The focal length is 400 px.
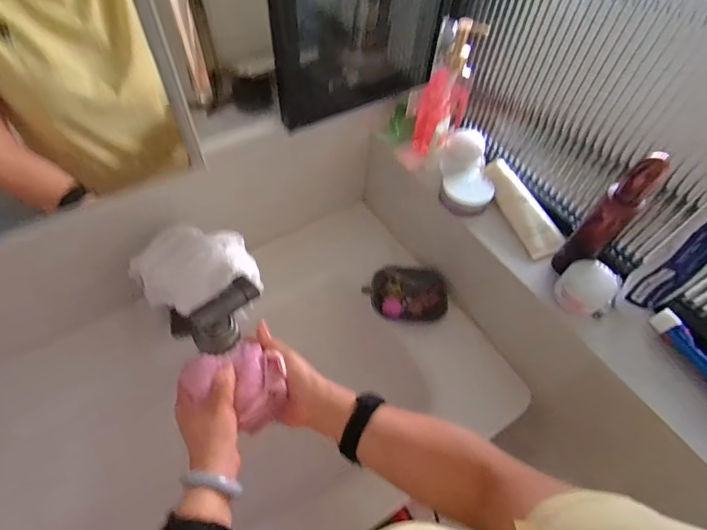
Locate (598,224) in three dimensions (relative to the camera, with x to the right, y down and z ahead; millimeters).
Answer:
(282, -46, 466)

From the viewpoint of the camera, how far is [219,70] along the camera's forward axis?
39.5cm

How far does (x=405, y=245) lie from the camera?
0.726 m

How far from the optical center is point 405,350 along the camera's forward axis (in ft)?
2.027

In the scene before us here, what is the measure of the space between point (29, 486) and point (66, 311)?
245mm

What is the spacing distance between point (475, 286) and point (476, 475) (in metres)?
0.304

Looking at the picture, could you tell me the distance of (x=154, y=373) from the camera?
712 mm

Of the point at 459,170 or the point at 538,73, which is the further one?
the point at 459,170

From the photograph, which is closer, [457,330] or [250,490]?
[250,490]

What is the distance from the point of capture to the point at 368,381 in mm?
604

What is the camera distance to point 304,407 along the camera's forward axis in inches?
18.65

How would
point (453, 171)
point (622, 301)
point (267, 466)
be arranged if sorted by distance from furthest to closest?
point (453, 171) → point (267, 466) → point (622, 301)

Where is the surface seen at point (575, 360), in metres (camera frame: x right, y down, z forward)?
(0.281, 0.122, 0.511)

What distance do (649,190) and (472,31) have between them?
28.9 cm

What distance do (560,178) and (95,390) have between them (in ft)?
2.602

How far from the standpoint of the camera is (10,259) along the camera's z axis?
1.855 ft

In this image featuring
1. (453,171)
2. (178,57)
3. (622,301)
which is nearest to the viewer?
(178,57)

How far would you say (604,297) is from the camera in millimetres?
495

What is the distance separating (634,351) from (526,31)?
420 mm

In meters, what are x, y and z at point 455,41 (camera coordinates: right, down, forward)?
(0.136, -0.297, 0.535)

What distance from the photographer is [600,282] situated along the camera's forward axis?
495 millimetres

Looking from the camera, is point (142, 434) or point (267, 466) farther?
point (142, 434)

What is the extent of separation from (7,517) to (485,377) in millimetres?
658
